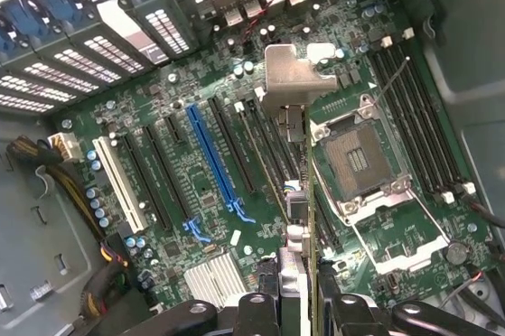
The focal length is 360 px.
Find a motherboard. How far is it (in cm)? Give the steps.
Pixel: (190, 171)
Endpoints: (125, 240), (441, 103)
Span in the image = √((441 - 125)² + (240 - 103)²) = 344 px
Physical span ≈ 30.3 cm
Depth = focal length × physical span / span in the image = 360 × 30.3 / 344 = 31.7 cm
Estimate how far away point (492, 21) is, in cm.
22.7
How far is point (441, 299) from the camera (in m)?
0.325
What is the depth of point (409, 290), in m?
0.322
